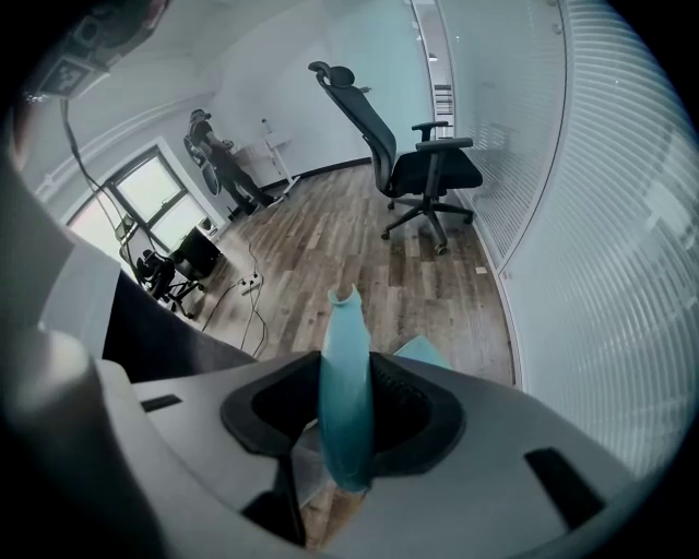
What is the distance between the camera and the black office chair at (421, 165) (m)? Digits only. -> 0.815
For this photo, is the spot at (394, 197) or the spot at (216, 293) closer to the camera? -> spot at (394, 197)
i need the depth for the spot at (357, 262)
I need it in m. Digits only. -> 1.147
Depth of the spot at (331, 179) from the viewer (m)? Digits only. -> 2.287
